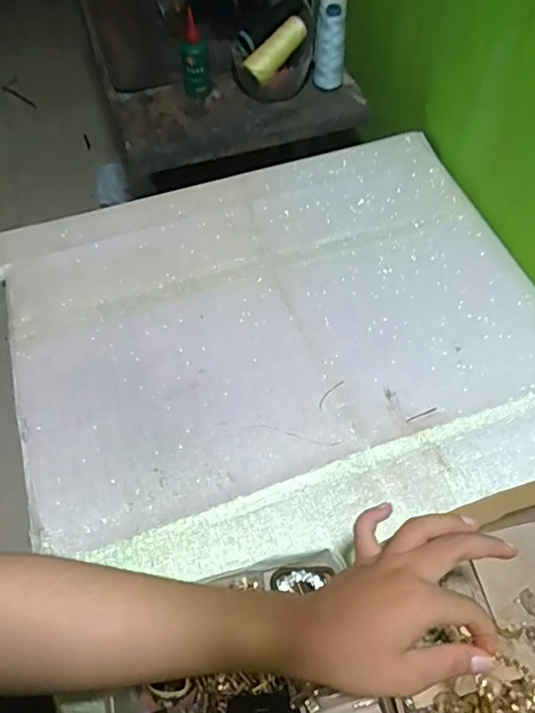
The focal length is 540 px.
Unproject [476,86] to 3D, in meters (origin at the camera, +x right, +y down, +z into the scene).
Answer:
(0.241, -0.312, 0.618)

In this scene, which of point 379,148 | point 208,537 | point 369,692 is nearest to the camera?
point 369,692

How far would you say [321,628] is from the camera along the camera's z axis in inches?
12.01

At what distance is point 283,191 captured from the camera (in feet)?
2.266

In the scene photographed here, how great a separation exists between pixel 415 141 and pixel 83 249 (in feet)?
1.507

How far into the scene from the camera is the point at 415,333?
1.977 ft

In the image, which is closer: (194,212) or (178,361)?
(178,361)

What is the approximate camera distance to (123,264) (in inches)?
26.22

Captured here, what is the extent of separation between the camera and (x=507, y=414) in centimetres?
54.9

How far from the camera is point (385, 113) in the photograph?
80.0 cm

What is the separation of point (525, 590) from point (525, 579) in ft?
0.036

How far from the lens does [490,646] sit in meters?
0.318

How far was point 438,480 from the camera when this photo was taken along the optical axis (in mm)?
520

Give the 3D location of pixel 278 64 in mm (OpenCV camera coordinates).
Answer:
(16, -421, 772)

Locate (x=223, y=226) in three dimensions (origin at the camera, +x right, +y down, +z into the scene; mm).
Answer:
(-56, -166, 681)

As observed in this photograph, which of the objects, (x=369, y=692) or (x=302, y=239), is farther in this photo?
(x=302, y=239)

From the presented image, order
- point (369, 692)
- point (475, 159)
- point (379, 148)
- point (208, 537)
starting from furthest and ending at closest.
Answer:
point (379, 148)
point (475, 159)
point (208, 537)
point (369, 692)

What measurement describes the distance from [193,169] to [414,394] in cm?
45.7

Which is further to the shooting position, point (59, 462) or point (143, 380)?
point (143, 380)

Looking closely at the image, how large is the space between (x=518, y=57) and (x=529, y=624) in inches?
20.95

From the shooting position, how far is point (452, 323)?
0.606 metres

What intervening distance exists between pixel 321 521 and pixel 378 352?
0.196 meters

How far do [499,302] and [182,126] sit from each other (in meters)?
0.512
